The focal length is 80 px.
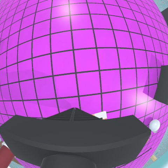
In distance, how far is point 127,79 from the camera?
0.152 meters

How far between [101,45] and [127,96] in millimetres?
119

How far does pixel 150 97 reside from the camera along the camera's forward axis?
0.536ft

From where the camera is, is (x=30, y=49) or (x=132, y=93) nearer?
(x=30, y=49)

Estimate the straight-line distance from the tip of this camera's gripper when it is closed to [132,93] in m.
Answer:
0.130

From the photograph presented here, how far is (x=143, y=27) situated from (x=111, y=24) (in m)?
0.107

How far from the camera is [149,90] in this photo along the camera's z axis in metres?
0.160

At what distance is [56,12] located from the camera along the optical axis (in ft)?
0.410

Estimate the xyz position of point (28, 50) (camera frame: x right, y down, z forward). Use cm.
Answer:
(-11.9, -7.1, 13.3)

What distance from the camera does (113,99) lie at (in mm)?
156

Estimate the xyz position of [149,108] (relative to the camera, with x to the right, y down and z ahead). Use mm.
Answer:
(186, 70, 167)

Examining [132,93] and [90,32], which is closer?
[90,32]

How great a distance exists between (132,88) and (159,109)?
16.4 cm

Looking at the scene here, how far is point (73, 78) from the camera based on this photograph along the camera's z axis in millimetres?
146

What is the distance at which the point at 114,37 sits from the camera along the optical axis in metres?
0.140

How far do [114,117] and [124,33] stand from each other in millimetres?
190

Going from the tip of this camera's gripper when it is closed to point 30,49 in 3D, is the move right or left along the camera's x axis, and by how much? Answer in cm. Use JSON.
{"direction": "left", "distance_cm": 9.6}

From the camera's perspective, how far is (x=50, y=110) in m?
0.151

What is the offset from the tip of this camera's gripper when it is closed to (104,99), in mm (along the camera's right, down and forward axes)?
(58, -18, 10)

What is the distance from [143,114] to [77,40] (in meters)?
0.243

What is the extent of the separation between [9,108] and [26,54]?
0.155m

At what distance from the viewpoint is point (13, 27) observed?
0.118m

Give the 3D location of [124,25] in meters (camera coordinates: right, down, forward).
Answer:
(0.097, -0.139, 0.137)
